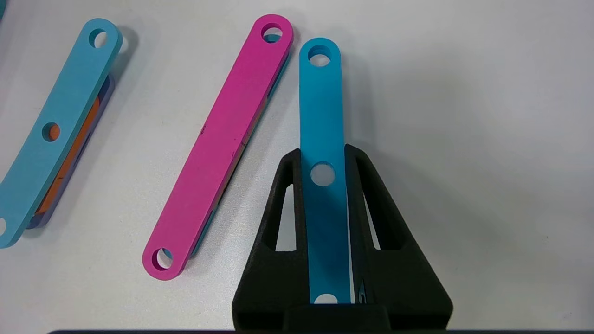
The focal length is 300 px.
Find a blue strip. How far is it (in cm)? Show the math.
Position in the image: (320, 79)
Edge pixels: (317, 38), (328, 293)
Size in the image = sqrt((328 - 317)^2 + (293 - 38)^2) = 255 px
Actual size ≈ 10.7 cm
Depth = focal length * actual size / size in the image = 300 * 10.7 / 255 = 12.6 cm
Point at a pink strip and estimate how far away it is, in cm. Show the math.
Position in the image: (232, 119)
Edge pixels: (198, 137), (239, 157)
Size in the image = sqrt((239 - 198)^2 + (157 - 137)^2) = 46 px
Actual size ≈ 2.1 cm
Depth = focal length * actual size / size in the image = 300 * 2.1 / 46 = 13.7 cm
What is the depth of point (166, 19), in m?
0.154
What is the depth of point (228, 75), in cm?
13.6
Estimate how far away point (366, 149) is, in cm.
13.8
